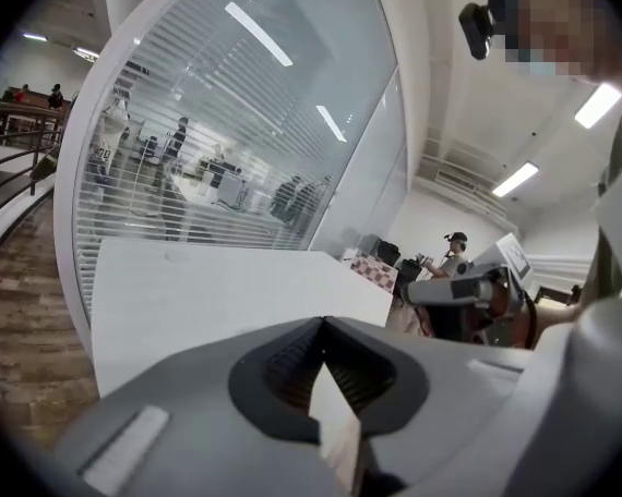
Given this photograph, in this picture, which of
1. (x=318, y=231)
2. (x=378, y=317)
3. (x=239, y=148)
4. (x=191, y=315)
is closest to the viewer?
(x=191, y=315)

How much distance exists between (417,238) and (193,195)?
3986 millimetres

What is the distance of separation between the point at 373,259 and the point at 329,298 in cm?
157.3

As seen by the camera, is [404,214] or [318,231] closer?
[318,231]

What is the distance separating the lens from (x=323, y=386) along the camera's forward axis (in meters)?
0.248

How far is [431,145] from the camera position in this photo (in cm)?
245.9

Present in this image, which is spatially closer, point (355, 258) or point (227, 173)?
point (227, 173)

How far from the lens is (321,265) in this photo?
2.990 feet

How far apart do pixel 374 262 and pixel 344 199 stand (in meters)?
1.036

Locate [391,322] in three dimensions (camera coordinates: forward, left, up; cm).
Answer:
(234.8, -126.4, -119.0)

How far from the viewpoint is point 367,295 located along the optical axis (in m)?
0.766

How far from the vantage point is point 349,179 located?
3.432 feet

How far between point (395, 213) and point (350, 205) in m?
2.408

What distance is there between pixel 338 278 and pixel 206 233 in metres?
0.631

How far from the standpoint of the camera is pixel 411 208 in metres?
3.376

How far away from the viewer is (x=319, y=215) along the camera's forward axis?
99.6cm

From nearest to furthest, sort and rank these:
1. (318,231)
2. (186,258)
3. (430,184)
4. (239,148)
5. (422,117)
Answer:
(186,258)
(239,148)
(318,231)
(422,117)
(430,184)

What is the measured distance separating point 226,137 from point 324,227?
0.801 meters

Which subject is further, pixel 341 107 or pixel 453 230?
pixel 453 230

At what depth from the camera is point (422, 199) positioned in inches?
128.31

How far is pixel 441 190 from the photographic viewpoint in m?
2.789

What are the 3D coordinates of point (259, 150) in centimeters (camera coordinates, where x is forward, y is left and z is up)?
(51.3, 18.6, 34.4)

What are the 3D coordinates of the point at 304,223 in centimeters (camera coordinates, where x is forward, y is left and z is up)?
(93.1, 3.5, 14.1)
